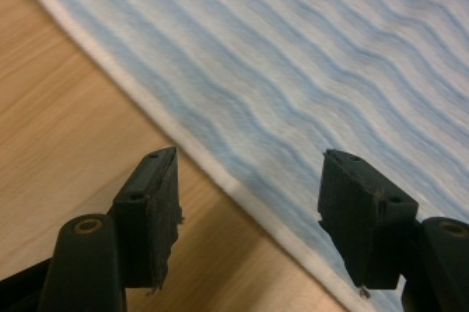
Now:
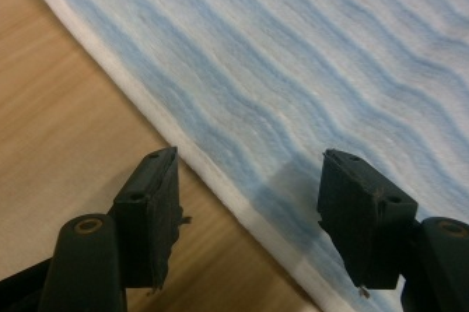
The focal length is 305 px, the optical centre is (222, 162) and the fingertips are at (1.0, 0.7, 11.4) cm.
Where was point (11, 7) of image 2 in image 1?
[23, 20]
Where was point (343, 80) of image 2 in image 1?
[297, 68]
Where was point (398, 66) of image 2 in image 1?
[343, 56]
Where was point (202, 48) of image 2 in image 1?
[181, 46]
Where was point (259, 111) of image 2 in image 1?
[228, 95]
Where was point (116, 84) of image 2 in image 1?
[112, 78]
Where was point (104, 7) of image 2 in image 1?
[99, 16]
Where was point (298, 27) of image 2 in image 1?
[260, 27]
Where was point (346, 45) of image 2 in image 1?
[300, 40]
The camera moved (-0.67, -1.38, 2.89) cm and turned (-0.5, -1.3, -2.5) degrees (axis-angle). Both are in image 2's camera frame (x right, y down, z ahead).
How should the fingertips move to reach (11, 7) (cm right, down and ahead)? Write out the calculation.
Same point in image 1: (23, 20)
Lens distortion: small
With the camera's turn undone = (23, 20) rotated by (0.5, 1.3, 2.5) degrees = (38, 10)
Parallax in x = 38 - 11 = 27 px
Pixels from centre = 38 - 222 = -184 px
Depth = (focal length * move right - pixels from centre * move ahead) / parallax = (305 * (-0.67) - (-184) * 2.89) / 27 = (-204.35 - (-531.76)) / 27 = 327.41 / 27 = 12.1 cm
Right of the camera = (x - centre x) * depth / focal length = (11 - 222) * 12.1 / 305 = -8.4 cm
Down from the camera = (y - centre y) * depth / focal length = (7 - 162) * 12.1 / 305 = -6.1 cm
From the fingertips = (right, down, depth) - fingertips = (-8.4, -6.1, 12.1) - (1.0, 0.7, 11.4) = (-9.4, -6.8, 0.7) cm
Would the fingertips close on that exact spot? no
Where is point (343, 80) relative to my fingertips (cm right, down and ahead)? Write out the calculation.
Same point in image 1: (297, 68)
Lens distortion: small
With the camera's turn undone = (297, 68) rotated by (0.5, 1.3, 2.5) degrees = (309, 68)
Parallax in x = 309 - 343 = -34 px
Pixels from centre = 309 - 222 = 87 px
Depth = (focal length * move right - pixels from centre * move ahead) / parallax = (305 * (-0.67) - 87 * 2.89) / (-34) = (-204.35 - 251.43) / (-34) = -455.78 / (-34) = 13.4 cm
Right of the camera = (x - centre x) * depth / focal length = (343 - 222) * 13.4 / 305 = 5.3 cm
Down from the camera = (y - centre y) * depth / focal length = (80 - 162) * 13.4 / 305 = -3.6 cm
From the fingertips = (right, down, depth) - fingertips = (5.3, -3.6, 13.4) - (1.0, 0.7, 11.4) = (4.3, -4.3, 2.0) cm
Would the fingertips close on that exact spot? no
